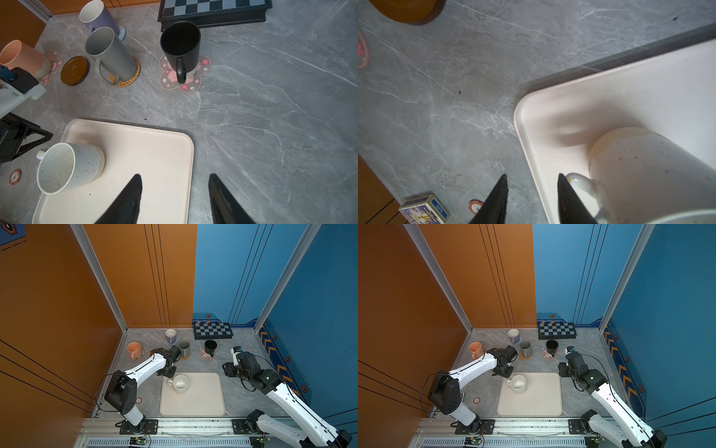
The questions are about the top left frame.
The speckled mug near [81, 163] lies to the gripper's left.
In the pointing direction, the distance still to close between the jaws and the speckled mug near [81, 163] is 12.1 cm.
